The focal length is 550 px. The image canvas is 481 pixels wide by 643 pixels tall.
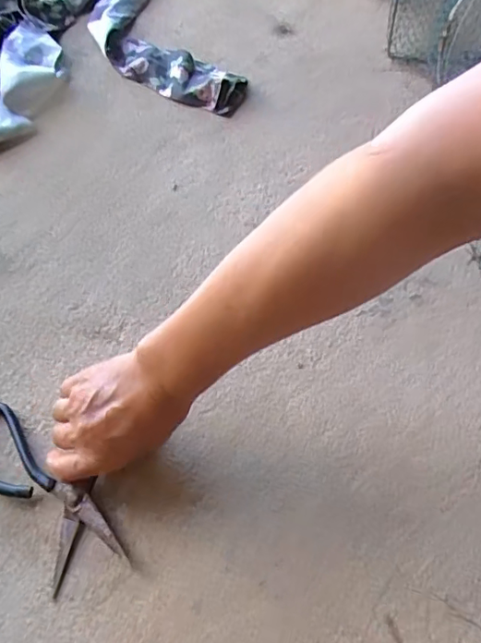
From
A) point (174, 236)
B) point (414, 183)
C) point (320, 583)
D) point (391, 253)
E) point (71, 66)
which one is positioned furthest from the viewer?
point (71, 66)

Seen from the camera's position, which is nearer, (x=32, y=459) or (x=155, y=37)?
(x=32, y=459)

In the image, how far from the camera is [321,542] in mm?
419

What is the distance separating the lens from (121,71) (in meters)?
0.71

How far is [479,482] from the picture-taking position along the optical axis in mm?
440

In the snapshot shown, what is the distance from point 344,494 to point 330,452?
0.03 meters

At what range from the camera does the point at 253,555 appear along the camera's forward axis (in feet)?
1.35

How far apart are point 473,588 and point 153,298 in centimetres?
35.0

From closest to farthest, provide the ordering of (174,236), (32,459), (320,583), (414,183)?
1. (414,183)
2. (320,583)
3. (32,459)
4. (174,236)

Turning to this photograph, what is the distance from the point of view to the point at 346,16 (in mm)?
771

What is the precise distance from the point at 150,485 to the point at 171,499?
0.02 metres

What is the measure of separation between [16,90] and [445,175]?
59.8 centimetres

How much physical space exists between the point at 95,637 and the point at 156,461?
0.13 metres

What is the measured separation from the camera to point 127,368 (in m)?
0.39

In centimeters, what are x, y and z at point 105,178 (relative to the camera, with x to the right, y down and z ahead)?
(-15.5, -16.4, 61.6)

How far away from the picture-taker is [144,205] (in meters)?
0.59

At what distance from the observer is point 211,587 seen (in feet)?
1.32

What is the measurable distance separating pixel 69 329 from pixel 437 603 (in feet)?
1.23

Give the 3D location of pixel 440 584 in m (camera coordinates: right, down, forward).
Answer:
(0.140, 0.185, 0.403)

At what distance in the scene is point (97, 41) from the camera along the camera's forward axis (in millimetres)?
732

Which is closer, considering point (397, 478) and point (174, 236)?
point (397, 478)

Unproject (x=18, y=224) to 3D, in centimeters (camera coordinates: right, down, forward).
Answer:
(-24.3, -10.7, 58.5)
